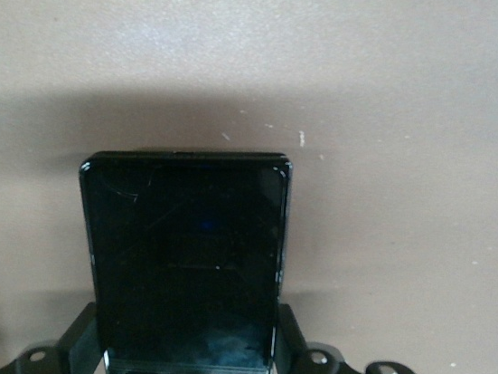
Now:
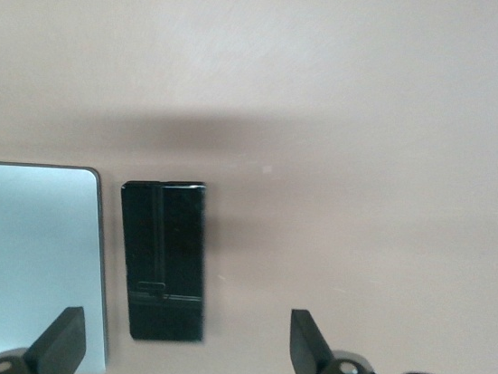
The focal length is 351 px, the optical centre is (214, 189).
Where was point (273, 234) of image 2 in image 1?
[318, 274]
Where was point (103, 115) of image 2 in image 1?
out of view
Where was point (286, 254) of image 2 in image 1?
[345, 310]
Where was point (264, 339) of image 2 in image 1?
out of view
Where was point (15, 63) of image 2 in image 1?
out of view
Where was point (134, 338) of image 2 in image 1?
out of view
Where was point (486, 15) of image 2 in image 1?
out of view
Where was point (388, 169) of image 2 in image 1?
out of view
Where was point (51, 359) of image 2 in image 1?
on the gripper
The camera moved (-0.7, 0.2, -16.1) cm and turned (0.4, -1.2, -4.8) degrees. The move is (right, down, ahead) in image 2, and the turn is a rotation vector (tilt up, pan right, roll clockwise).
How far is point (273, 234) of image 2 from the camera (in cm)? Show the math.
In image 1: (318, 274)
Lens distortion: small
With the camera's turn undone = (318, 274) rotated by (-0.4, 1.2, 4.8) degrees = (319, 286)
Shift in y = 286 - 234 = 52 px
Pixels from centre = 286 - 189 = 97 px
Depth = (focal length * move down - pixels from centre * move ahead) / shift = (351 * 0.2 - 97 * (-16.1)) / 52 = (70.2 - (-1561.7)) / 52 = 1631.9 / 52 = 31.4 cm
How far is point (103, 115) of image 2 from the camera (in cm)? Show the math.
In image 1: out of view, so can't triangulate
Depth by eye ≈ 28.2 cm
